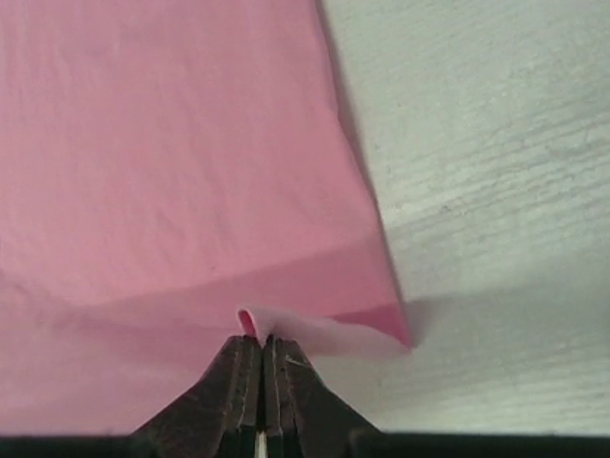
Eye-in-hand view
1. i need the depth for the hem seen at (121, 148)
It's roughly 35.3 cm from the lens.
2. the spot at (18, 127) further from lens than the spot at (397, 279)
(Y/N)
Y
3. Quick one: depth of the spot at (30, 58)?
I'd estimate 41.1 cm.
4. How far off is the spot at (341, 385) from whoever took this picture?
Roughly 26.6 cm from the viewpoint.
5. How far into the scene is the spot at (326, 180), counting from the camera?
Around 26.4 cm.
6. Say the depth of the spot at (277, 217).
Maybe 28.2 cm.
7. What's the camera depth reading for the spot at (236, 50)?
Close to 29.0 cm.
